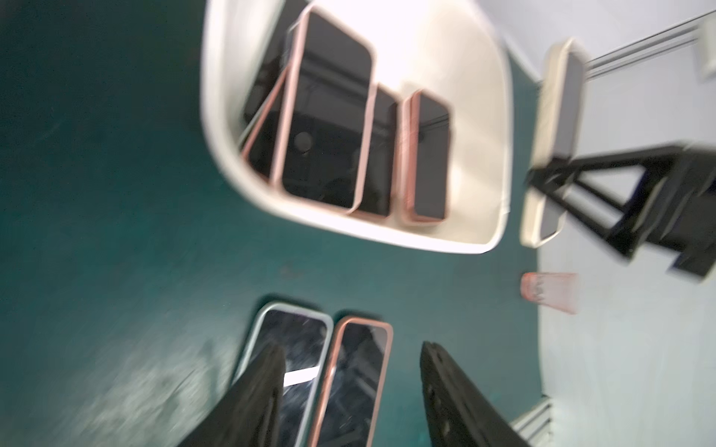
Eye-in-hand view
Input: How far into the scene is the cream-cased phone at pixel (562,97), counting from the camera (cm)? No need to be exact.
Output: 19 cm.
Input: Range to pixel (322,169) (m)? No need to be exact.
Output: 0.19 m.
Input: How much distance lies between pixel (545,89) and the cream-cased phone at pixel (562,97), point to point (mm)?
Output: 13 mm.
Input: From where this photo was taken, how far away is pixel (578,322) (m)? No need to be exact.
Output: 0.56 m.
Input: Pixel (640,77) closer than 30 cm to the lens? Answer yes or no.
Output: No.
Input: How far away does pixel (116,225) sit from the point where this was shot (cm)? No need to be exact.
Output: 17 cm.
